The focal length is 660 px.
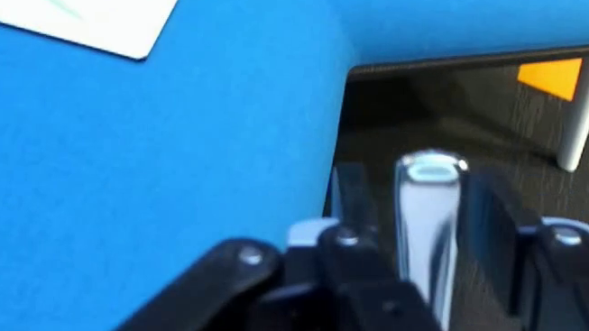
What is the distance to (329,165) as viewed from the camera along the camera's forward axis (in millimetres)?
648

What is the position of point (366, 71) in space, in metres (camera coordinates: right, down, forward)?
(0.087, -0.113, 0.791)

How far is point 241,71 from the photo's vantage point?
2.045 feet

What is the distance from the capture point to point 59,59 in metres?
0.58

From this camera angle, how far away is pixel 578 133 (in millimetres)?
1172

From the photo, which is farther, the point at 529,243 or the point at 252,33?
the point at 252,33

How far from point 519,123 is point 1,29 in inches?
40.19

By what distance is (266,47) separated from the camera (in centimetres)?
65.2

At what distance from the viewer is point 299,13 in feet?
2.30

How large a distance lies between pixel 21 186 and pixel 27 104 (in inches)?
3.21

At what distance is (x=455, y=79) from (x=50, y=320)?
3.544 ft

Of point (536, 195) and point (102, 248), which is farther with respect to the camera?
point (536, 195)

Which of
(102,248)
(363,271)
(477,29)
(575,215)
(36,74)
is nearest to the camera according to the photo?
(363,271)

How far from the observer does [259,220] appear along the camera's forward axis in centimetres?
55.6

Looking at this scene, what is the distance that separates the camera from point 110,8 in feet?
2.05

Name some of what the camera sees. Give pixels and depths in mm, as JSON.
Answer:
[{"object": "blue couch", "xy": [164, 121], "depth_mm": 570}, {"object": "white board", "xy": [75, 0], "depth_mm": 622}]

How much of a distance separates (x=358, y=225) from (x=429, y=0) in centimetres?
70.8

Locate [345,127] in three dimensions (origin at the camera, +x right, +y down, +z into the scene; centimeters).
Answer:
(9.5, -7.1, 122.1)
